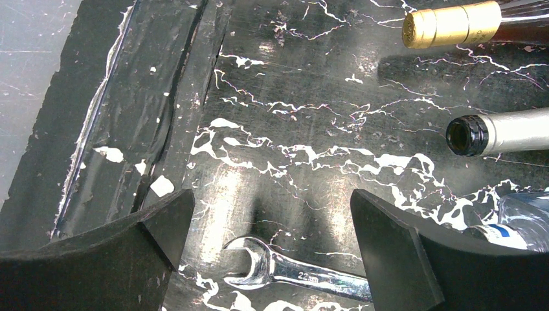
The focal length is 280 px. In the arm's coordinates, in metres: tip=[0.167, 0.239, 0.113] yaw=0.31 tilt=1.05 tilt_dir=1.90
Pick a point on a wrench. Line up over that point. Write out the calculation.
Wrench: at (275, 268)
Spot straight below the gripper: (274, 199)
Error right in the image ≈ 0.000 m
Error up in the image ≈ -0.057 m
Image right, in the arm's axes = (cos(yaw), sin(yaw)) = (cos(0.31), sin(0.31)) = (0.952, 0.305)
Image up, in the arm's axes = (-sin(yaw), cos(yaw)) = (-0.305, 0.952)
Move = error right × image right + error up × image up = 0.000 × (0.952, 0.305) + (-0.057) × (-0.305, 0.952) = (0.017, -0.054) m
Target = tip + move = (0.167, 0.239) + (0.017, -0.054) = (0.184, 0.185) m
Distance to move = √(0.017² + (-0.054)²) = 0.057 m
Lined up to begin with (within 0.02 m)? 0.057 ≥ 0.02, so no
